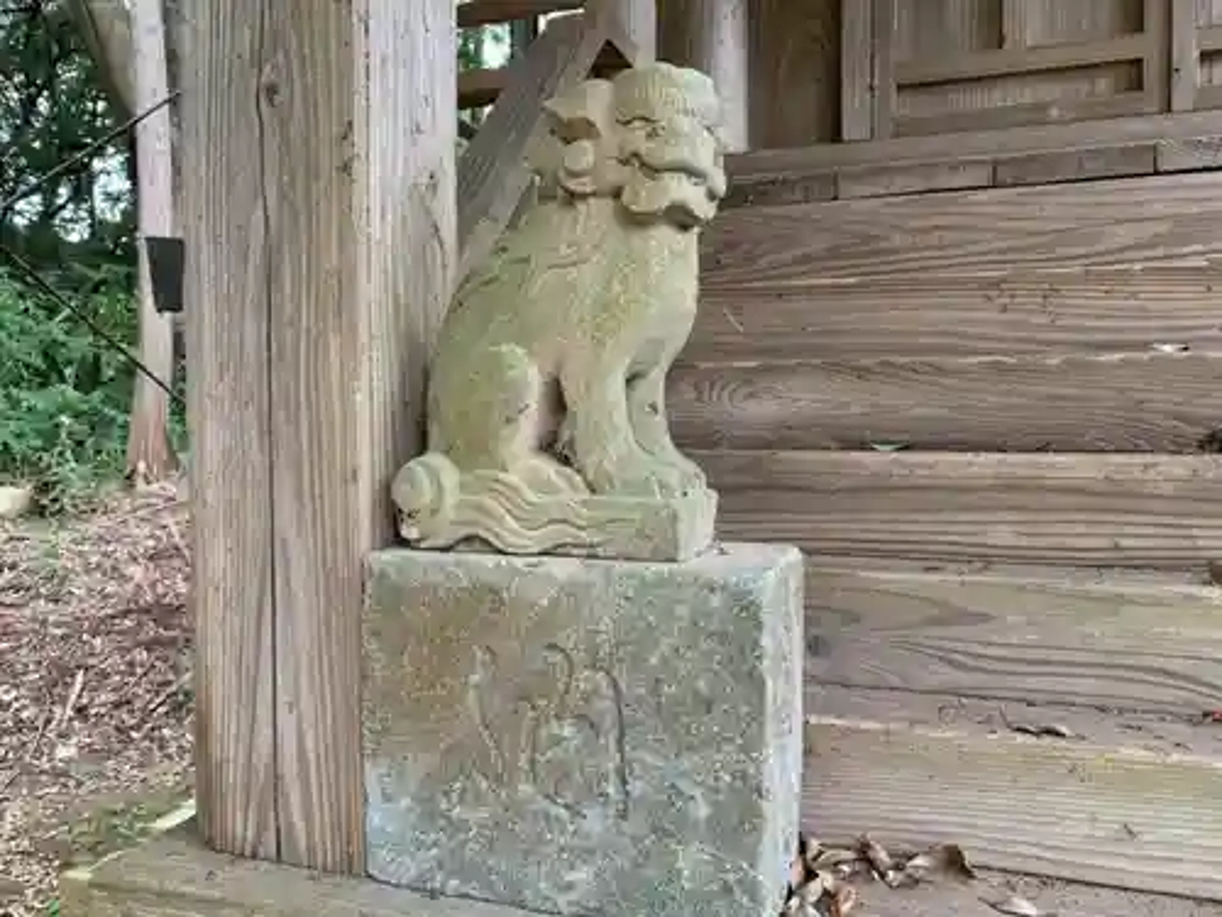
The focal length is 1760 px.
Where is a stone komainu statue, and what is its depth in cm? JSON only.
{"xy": [580, 343], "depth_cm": 171.1}
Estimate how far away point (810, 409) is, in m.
2.413
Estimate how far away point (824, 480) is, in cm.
222.3
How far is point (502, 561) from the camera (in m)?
1.698
